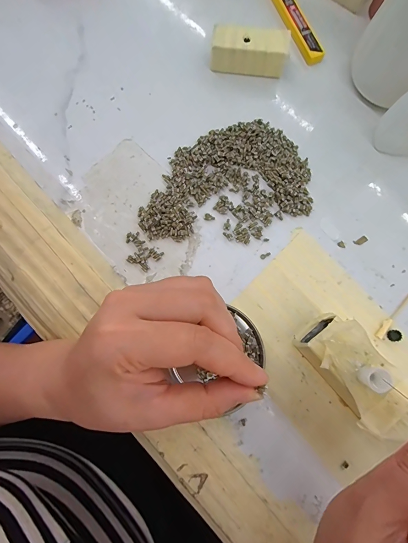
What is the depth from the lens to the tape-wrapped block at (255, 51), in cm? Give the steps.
Edge pixels: (211, 48), (288, 55)
Physical size across the view ≈ 6.7 cm
Size in pixels = √((288 - 211)² + (55 - 48)²) = 77 px
Focal length ≈ 310 px
Distance = focal length · physical size / size in pixels = 310 · 6.7 / 77 = 27.0 cm
